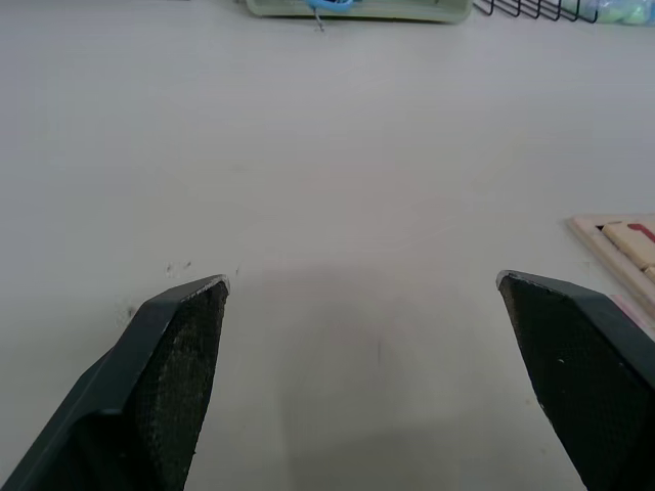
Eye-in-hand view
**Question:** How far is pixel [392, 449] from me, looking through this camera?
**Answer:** about 4.0 inches

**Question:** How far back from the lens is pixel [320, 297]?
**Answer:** about 5.3 inches

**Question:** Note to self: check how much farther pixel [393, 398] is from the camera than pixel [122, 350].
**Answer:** about 2.0 inches

